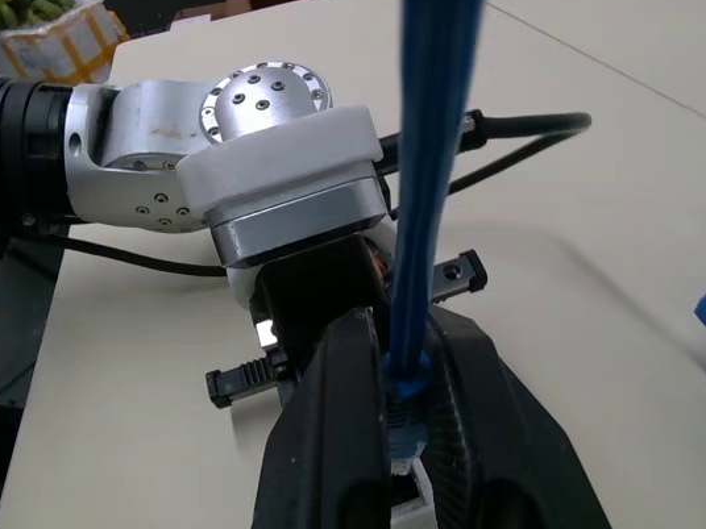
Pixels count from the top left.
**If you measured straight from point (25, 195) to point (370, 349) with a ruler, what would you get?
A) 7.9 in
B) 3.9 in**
A

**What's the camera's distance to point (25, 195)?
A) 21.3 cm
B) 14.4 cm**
A

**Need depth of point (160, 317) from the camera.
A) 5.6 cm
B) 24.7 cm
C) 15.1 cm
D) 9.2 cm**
B

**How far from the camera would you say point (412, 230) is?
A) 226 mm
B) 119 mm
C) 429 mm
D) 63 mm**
D

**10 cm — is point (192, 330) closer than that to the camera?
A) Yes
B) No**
B

